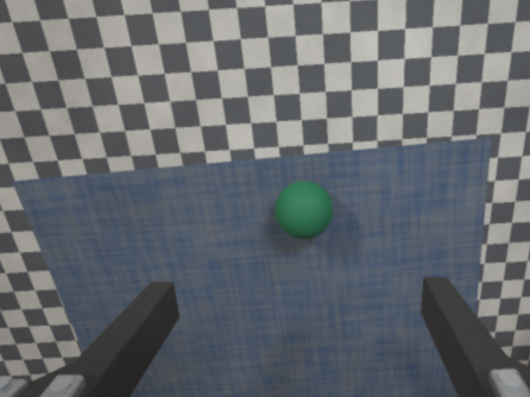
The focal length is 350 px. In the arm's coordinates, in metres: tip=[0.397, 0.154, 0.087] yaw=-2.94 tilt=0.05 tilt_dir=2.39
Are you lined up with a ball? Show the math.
Ball: pixel (303, 209)
Spot straight below the gripper: (303, 207)
Error right in the picture ≈ 0.001 m
Error up in the picture ≈ -0.001 m
Picture right, in the arm's axes = (cos(yaw), sin(yaw)) = (cos(-2.94), sin(-2.94)) = (-0.980, -0.200)
Picture up, in the arm's axes = (-sin(yaw), cos(yaw)) = (0.200, -0.980)
Move = error right × picture right + error up × picture up = 0.001 × (-0.980, -0.200) + (-0.001) × (0.200, -0.980) = (-0.001, 0.001) m
Target = tip + move = (0.397, 0.154) + (-0.001, 0.001) = (0.396, 0.155) m
Length of the move = √((-0.001)² + 0.001²) = 0.001 m
Lined up (within 0.02 m)? 0.001 < 0.02, so yes
